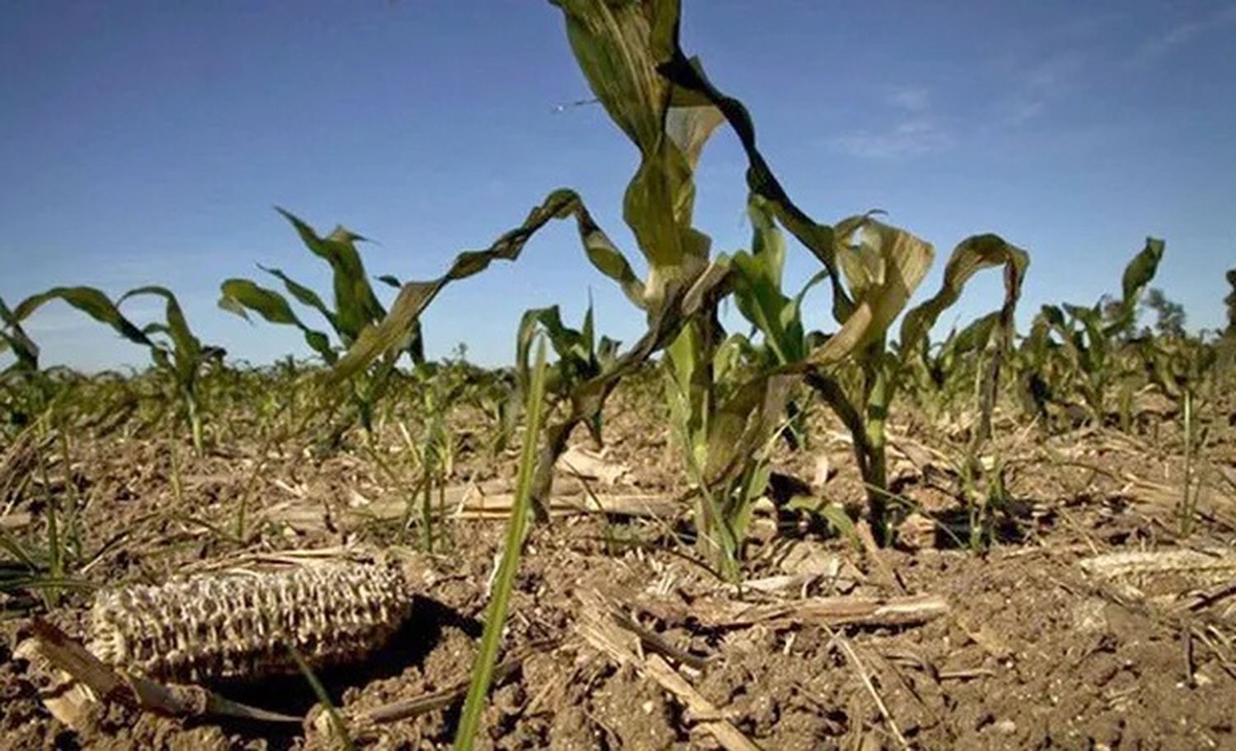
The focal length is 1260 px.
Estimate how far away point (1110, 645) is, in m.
0.635
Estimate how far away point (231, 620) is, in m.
0.583
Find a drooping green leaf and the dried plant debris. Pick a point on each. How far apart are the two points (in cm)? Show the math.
Drooping green leaf: at (479, 263), depth ≈ 73.4 cm
Dried plant debris: at (250, 620), depth ≈ 58.6 cm
Gap across the image ≈ 20.0 cm
Depth gap = 73.4 - 58.6 = 14.8 cm
Distance = √(gap across the image² + depth gap²) = √(20.0² + 14.8²) = 24.9 cm
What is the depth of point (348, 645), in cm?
60.7
